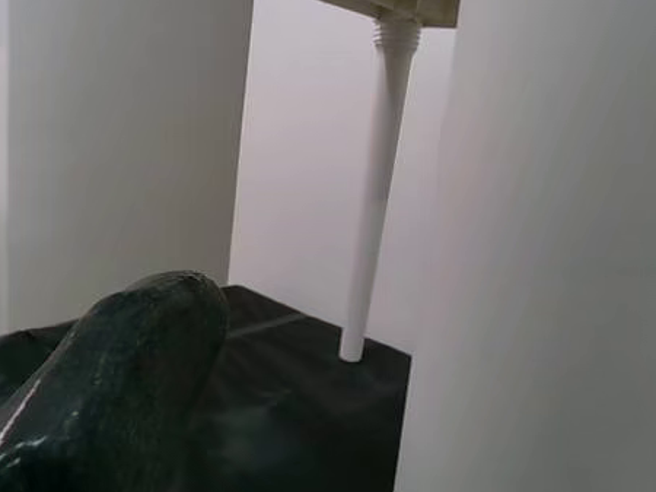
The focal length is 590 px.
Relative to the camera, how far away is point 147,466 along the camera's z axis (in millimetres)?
66

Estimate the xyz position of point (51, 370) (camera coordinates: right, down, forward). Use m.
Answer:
(-0.031, 0.014, 0.068)

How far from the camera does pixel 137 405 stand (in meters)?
0.066

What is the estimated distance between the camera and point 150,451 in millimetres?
67

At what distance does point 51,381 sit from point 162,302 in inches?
0.71

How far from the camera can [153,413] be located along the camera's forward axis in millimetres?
69

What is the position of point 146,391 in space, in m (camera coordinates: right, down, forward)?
(-0.021, 0.017, 0.068)

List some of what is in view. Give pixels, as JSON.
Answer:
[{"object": "back leg", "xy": [376, 191]}]

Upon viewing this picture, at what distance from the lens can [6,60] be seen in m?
0.961

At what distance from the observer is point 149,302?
7.8 cm

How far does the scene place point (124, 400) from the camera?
6.4 cm

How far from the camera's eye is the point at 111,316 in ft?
0.244
